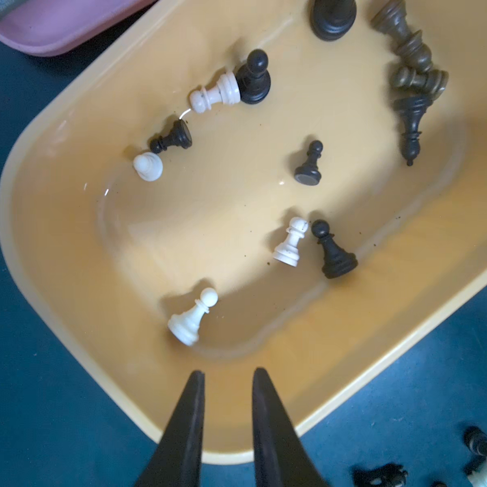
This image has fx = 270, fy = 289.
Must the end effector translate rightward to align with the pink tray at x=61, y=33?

no

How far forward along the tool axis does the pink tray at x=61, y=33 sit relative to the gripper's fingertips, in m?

0.125 metres.

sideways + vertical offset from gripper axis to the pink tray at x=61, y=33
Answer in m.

0.095 metres left and 0.115 metres up.

